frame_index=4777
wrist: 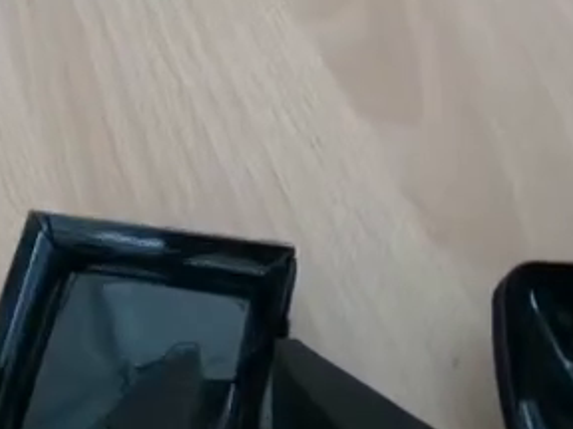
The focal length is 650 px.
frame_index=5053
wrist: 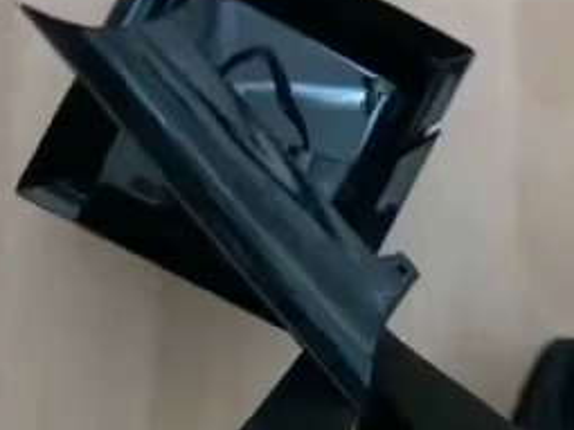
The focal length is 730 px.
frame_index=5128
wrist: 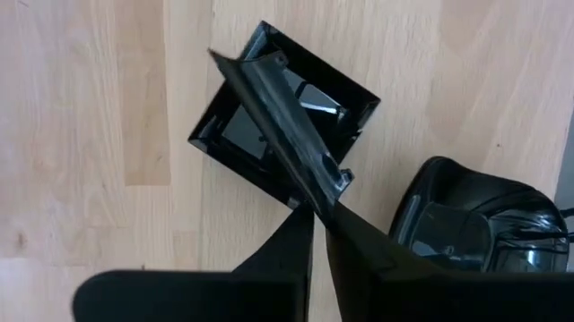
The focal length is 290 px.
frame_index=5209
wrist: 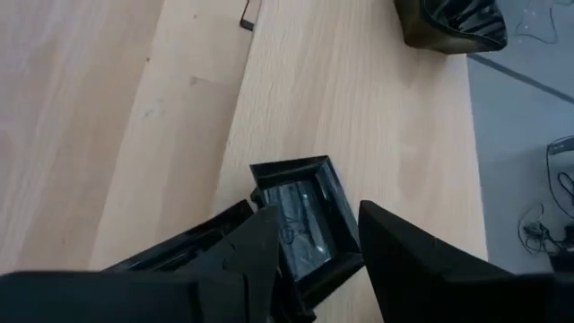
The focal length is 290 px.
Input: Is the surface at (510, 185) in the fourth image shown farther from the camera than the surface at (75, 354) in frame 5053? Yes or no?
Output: Yes
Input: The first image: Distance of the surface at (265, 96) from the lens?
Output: About 182 mm
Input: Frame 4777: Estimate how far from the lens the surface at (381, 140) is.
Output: About 175 mm
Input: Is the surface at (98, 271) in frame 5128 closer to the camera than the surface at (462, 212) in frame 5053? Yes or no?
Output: No
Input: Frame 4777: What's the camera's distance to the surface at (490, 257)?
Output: About 160 mm
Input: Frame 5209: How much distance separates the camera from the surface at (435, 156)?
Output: About 213 mm
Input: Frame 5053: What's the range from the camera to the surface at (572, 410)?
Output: About 153 mm
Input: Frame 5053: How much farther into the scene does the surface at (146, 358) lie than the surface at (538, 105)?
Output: About 116 mm
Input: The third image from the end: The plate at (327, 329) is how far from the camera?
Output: About 83 mm
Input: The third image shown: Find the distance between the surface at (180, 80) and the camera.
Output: About 288 mm
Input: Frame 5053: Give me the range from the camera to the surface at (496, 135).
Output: About 171 mm
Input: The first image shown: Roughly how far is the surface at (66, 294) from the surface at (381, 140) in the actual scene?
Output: About 90 mm
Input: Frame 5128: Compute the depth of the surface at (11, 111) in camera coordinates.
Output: About 286 mm
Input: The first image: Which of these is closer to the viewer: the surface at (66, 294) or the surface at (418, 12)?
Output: The surface at (66, 294)
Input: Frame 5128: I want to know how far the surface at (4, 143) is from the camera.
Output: About 290 mm
